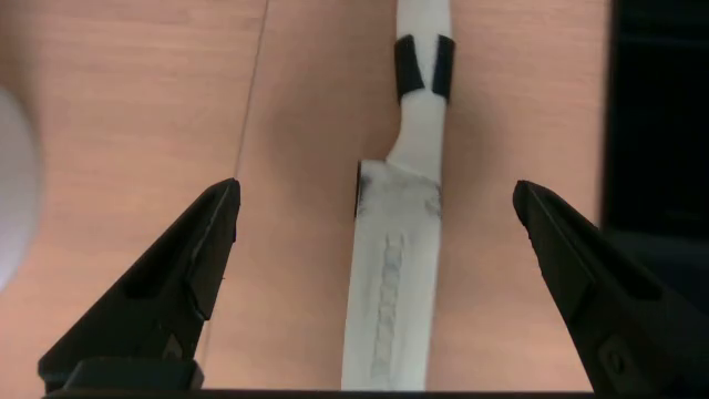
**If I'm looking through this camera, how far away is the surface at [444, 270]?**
0.202 m

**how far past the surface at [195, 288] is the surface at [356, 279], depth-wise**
0.110 m

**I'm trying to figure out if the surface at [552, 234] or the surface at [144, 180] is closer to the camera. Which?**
the surface at [552, 234]

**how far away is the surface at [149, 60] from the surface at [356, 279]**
0.193 m

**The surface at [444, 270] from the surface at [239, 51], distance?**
0.185 m

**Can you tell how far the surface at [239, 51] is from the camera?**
0.231 m

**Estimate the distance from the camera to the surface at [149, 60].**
0.234 m

